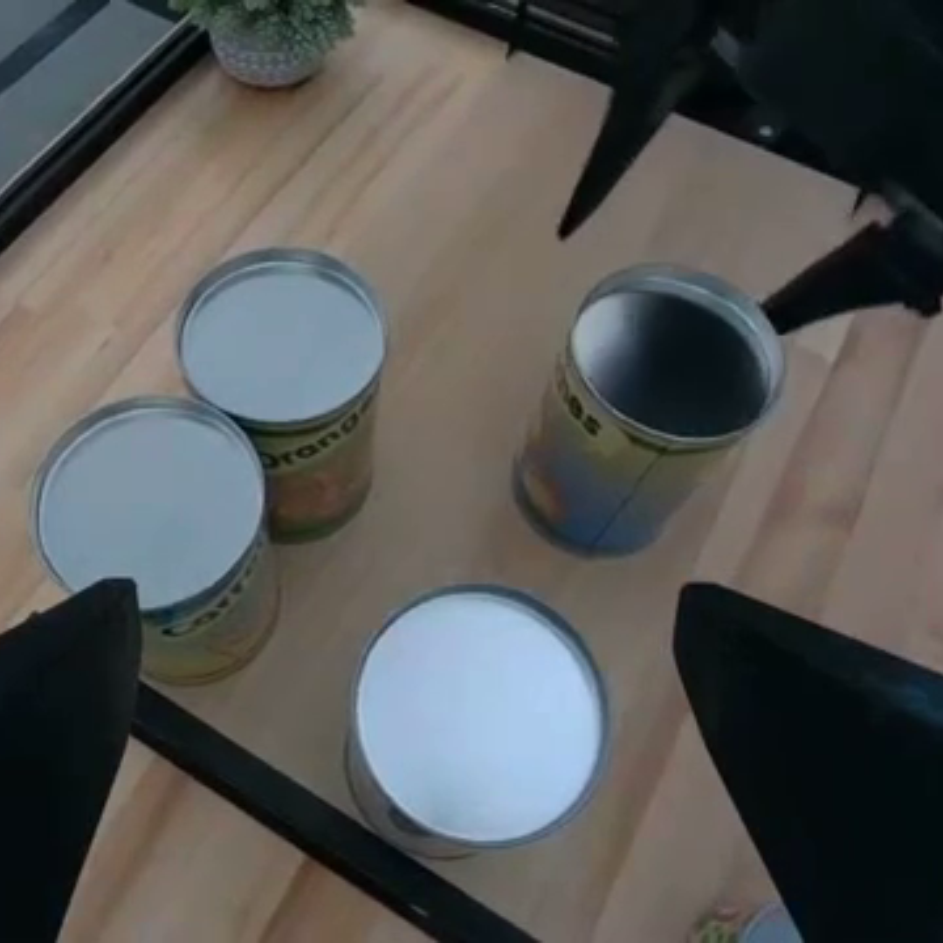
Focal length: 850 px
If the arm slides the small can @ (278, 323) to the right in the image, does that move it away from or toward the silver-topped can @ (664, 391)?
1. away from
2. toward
2
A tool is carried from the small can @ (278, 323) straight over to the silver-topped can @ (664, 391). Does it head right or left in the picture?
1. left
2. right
2
